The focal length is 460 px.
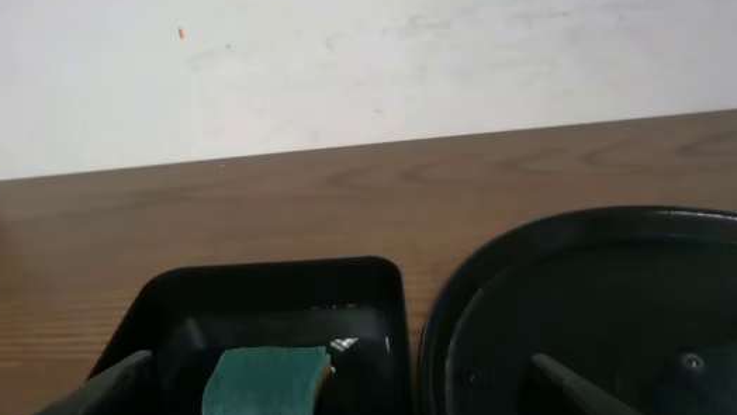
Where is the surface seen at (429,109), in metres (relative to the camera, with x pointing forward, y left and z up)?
(0.588, -0.076, 0.125)

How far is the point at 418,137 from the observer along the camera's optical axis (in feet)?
1.989

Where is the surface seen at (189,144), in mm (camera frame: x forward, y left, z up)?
(590, 237, 83)

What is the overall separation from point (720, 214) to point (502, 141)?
0.819 ft

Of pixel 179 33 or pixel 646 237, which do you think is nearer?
pixel 646 237

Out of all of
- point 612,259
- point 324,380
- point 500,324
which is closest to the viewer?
point 324,380

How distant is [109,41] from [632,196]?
0.589 meters

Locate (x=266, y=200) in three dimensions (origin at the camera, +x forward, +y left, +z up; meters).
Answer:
(0.500, 0.113, 0.008)

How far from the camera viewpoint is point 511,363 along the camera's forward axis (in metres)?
0.287

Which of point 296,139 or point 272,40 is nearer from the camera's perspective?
point 272,40

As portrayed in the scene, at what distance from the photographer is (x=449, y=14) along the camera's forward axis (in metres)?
0.534

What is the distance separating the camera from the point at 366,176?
1.732ft

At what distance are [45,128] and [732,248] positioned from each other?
74.3cm

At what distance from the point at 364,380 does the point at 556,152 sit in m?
0.380

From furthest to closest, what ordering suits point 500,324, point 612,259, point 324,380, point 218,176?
point 218,176, point 612,259, point 500,324, point 324,380

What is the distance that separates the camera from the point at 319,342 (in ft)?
1.041

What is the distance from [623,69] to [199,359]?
1.920 ft

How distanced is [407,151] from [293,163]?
144mm

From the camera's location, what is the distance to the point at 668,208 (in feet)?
1.295

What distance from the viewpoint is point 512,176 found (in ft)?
1.645

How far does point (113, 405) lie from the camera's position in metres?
0.075

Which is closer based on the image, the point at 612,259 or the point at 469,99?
the point at 612,259

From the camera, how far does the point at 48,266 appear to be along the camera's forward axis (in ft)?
1.383
